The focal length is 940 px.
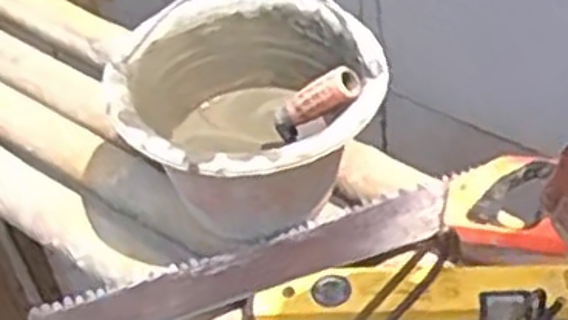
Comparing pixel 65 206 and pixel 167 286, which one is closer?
pixel 167 286

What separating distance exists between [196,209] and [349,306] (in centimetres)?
17.2

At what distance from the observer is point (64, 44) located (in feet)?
4.095

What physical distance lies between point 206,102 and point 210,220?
0.156 m

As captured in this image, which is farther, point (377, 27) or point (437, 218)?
point (377, 27)

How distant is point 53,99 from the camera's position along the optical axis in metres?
1.173

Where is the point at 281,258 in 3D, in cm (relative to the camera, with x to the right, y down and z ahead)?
(-0.2, 9.5, 90.9)

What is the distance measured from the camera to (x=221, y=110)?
3.290 ft

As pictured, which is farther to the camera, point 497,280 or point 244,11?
point 244,11

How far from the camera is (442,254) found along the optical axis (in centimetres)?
87.8

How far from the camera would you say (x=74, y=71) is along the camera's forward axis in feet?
3.916

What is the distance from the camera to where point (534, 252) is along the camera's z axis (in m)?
0.883

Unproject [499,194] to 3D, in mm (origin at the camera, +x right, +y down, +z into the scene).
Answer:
(219, 35, 940)

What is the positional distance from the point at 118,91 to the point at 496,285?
395 mm

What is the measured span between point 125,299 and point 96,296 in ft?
0.105

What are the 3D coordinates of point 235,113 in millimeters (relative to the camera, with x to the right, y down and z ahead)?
(-52, -50, 1012)

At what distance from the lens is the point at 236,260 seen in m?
0.920

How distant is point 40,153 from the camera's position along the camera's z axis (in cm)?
110.3

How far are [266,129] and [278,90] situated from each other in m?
0.048

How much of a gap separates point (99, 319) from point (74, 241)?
0.153 metres

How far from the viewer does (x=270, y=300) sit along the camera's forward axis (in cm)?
87.0

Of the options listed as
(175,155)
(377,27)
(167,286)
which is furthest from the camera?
(377,27)

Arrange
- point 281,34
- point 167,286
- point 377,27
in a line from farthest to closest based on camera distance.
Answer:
1. point 377,27
2. point 281,34
3. point 167,286
